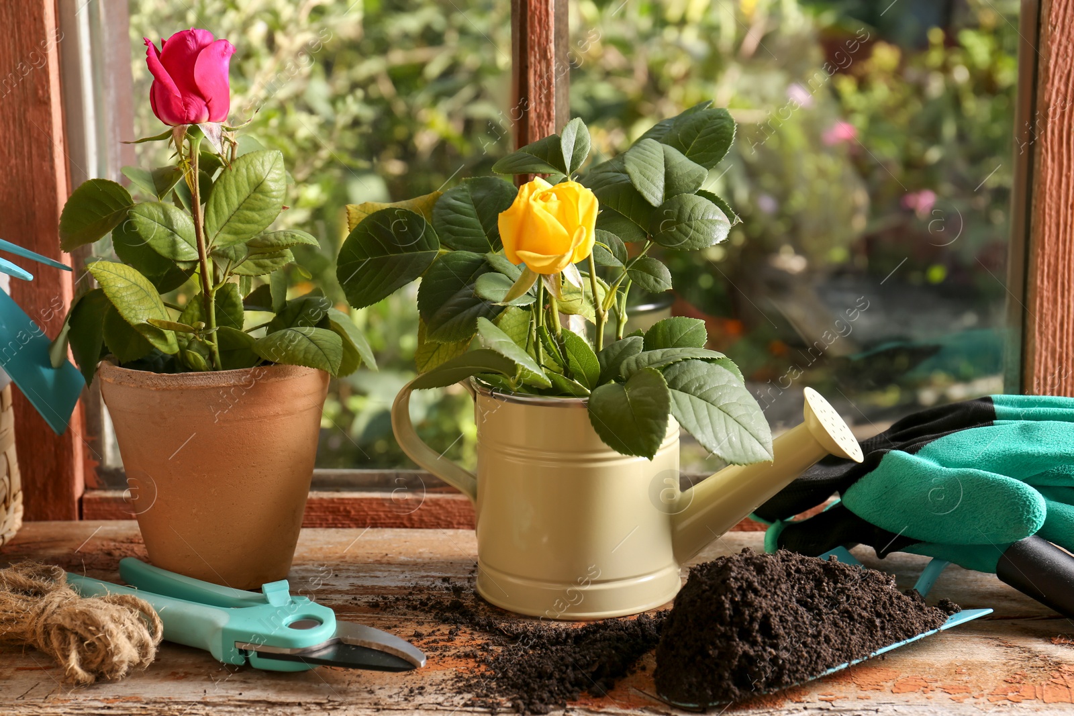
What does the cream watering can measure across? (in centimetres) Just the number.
12.7

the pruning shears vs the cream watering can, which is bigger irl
cream watering can

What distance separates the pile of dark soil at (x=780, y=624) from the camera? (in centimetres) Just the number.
67.5

